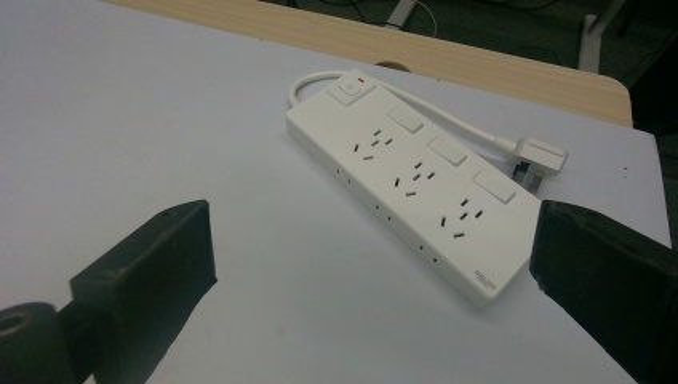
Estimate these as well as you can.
Please tell me the depth of the power strip at pixel x=416, y=175 as seen from the camera. Give it in centimetres. Answer in JSON.
Answer: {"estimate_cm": 26.2}
Point x=512, y=48: how much farther than point x=306, y=56, in centimetres? Answer in JSON.
Answer: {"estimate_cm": 93.1}
Give the depth of the white plug at pixel x=539, y=151 relative to the camera. Give it in centimetres. Answer in JSON.
Answer: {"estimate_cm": 26.0}
What's the depth to point x=229, y=247, in centimetres? Answer in JSON.
Answer: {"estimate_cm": 26.1}
Verify: point x=26, y=88 has smaller depth from the camera than point x=304, y=298. Answer in JSON.
Answer: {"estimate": false}
